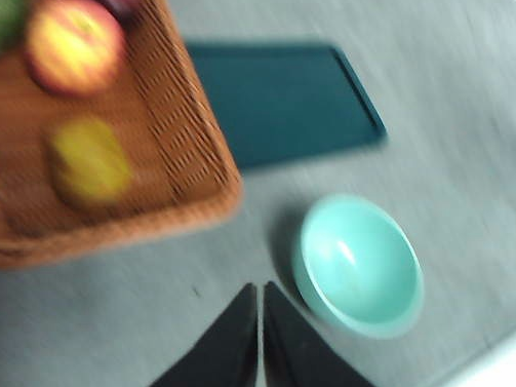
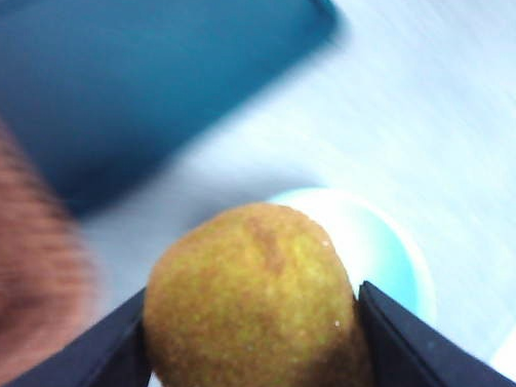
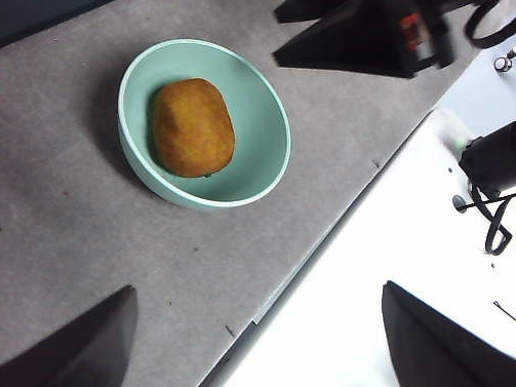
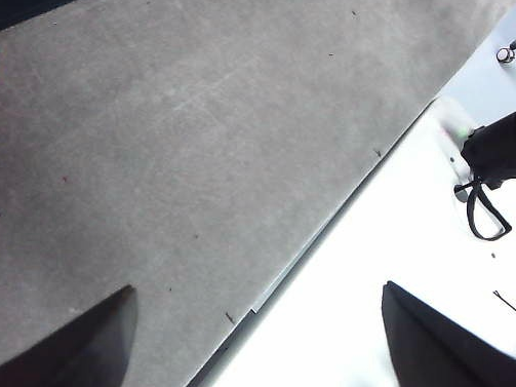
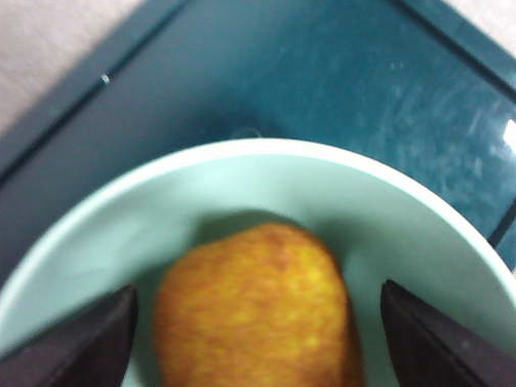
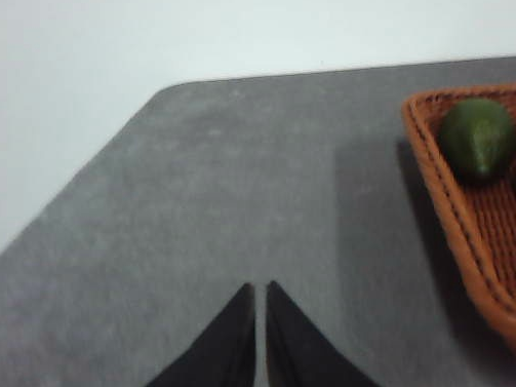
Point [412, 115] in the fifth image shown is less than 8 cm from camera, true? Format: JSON {"answer": false}
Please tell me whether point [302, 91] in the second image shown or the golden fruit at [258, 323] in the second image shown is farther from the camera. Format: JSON {"answer": "point [302, 91] in the second image shown"}
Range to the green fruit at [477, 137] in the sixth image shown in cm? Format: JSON {"answer_cm": 34.5}
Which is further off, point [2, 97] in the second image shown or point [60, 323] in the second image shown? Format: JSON {"answer": "point [2, 97] in the second image shown"}
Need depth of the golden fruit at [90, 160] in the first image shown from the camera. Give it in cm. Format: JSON {"answer_cm": 33.0}
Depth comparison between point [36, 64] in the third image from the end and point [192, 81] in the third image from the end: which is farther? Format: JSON {"answer": "point [192, 81] in the third image from the end"}
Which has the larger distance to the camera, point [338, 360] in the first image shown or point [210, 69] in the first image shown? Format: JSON {"answer": "point [210, 69] in the first image shown"}
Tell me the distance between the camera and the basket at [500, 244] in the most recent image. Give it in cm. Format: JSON {"answer_cm": 30.8}
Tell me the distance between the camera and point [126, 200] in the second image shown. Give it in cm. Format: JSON {"answer_cm": 29.8}
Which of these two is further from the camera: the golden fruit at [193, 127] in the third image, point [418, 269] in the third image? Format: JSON {"answer": "point [418, 269] in the third image"}
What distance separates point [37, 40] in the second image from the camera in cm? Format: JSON {"answer_cm": 31.0}
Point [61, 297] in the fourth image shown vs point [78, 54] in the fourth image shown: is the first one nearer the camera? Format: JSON {"answer": true}
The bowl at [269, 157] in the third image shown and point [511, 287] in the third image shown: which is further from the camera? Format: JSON {"answer": "point [511, 287] in the third image shown"}
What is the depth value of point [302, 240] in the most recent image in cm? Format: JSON {"answer_cm": 35.3}
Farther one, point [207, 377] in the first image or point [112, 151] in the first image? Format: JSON {"answer": "point [112, 151] in the first image"}
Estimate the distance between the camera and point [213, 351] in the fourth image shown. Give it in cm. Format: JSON {"answer_cm": 30.5}
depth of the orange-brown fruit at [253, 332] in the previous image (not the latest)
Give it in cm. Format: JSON {"answer_cm": 10.7}
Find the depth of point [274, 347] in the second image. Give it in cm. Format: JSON {"answer_cm": 9.1}
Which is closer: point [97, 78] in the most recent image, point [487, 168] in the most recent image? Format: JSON {"answer": "point [487, 168] in the most recent image"}
